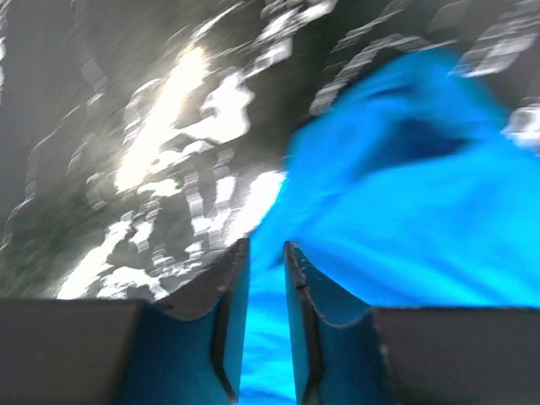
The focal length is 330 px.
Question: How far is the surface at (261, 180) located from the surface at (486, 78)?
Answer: 14.0 cm

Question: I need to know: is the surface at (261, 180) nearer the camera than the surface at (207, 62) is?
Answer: no

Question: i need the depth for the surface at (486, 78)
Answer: 18.1 cm

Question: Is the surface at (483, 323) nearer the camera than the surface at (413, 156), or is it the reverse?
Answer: the surface at (483, 323)

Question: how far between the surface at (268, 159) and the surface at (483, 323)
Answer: 17.6 cm

